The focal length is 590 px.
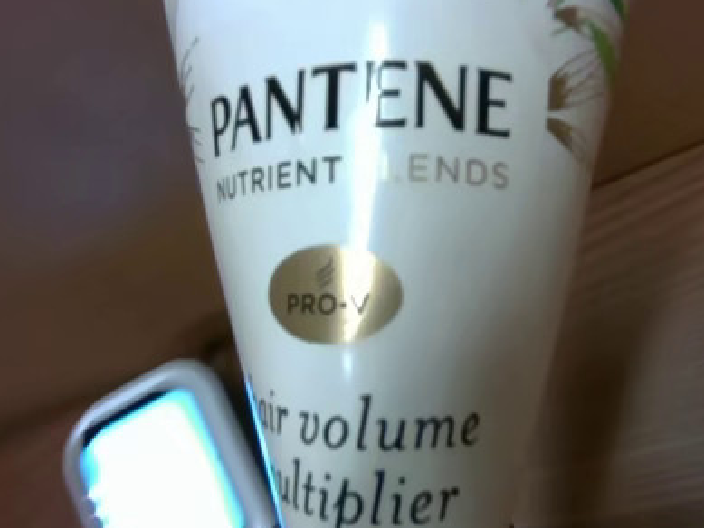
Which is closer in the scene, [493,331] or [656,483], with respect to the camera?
[493,331]

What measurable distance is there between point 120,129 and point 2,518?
327 millimetres

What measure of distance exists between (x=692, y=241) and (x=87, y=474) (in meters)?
0.299

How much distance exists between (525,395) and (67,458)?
0.267m

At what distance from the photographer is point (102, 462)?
26.5 centimetres

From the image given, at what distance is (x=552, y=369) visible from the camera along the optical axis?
0.905 ft

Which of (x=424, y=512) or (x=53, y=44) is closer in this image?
(x=424, y=512)

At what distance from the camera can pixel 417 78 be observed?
0.053 metres

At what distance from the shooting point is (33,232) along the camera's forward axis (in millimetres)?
267

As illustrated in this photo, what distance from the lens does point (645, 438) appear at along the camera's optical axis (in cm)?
24.7

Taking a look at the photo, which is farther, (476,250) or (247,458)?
(247,458)

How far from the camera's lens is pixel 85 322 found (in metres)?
0.342

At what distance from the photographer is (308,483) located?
0.058 metres

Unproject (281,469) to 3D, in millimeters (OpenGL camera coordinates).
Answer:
(-7, -21, -61)

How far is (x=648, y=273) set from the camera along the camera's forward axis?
272mm

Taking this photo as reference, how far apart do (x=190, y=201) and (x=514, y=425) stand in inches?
8.90

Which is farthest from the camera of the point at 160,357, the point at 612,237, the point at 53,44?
the point at 160,357

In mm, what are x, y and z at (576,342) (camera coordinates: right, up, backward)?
(109, -38, -276)

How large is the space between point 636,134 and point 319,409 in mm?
267

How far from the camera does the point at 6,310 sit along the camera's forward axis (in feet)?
1.048

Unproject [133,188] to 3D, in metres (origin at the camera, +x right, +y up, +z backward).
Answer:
(-0.090, 0.031, -0.250)

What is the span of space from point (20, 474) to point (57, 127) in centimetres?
30.4

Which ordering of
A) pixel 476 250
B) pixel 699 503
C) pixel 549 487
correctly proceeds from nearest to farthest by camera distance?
pixel 476 250
pixel 699 503
pixel 549 487
